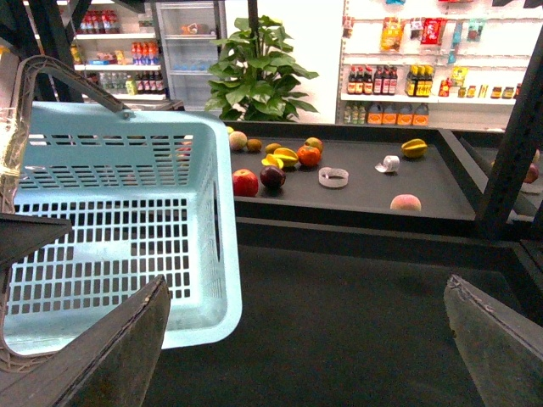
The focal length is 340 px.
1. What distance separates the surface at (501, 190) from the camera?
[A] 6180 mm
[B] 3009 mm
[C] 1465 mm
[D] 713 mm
[D]
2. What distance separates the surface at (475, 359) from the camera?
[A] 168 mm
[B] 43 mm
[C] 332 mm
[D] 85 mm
[D]
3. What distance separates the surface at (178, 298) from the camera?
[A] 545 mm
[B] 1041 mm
[A]
